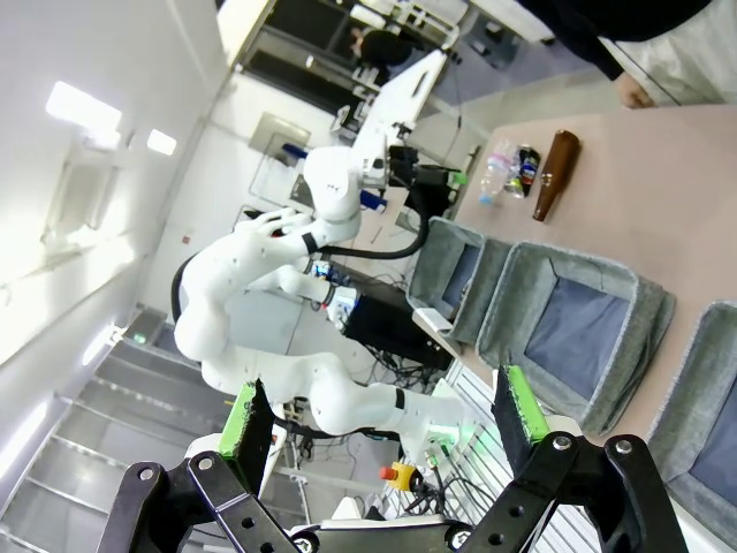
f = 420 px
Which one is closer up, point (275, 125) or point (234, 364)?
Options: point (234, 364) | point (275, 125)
point (234, 364)
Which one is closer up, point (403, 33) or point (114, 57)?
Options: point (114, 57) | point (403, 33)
point (114, 57)
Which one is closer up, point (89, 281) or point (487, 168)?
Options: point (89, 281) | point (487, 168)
point (487, 168)
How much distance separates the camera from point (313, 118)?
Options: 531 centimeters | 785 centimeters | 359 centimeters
531 centimeters
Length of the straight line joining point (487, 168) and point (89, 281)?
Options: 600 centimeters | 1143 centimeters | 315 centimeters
315 centimeters
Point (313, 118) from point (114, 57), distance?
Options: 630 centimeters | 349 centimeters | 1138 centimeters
349 centimeters
